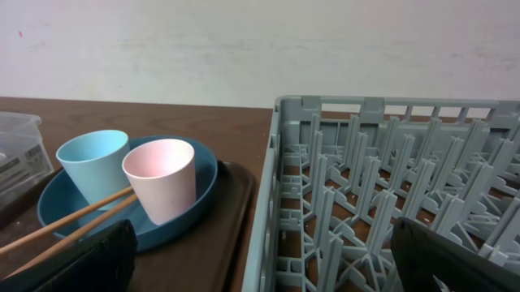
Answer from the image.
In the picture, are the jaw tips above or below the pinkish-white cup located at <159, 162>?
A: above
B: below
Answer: B
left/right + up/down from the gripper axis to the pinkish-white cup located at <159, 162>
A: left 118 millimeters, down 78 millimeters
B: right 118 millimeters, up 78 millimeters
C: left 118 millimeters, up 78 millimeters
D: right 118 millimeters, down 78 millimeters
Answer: A
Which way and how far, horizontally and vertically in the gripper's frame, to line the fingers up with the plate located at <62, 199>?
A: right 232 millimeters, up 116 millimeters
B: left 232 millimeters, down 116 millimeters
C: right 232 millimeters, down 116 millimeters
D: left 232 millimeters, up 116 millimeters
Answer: B
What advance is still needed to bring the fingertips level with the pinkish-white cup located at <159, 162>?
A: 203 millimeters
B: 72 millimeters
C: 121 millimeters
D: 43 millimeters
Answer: A
